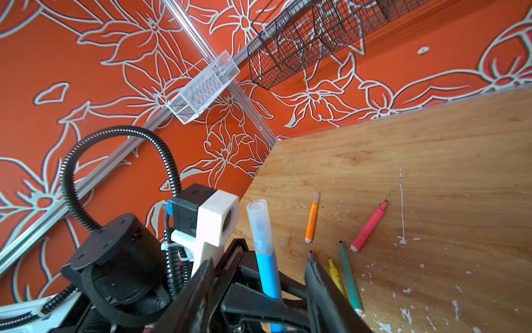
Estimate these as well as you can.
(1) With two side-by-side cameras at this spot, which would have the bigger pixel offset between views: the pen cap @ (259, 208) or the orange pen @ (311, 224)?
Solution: the pen cap
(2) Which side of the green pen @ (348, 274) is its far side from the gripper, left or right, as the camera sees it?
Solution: right
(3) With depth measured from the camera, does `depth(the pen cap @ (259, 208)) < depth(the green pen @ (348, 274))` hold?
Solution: yes
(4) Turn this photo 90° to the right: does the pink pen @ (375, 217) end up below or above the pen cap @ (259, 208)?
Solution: below
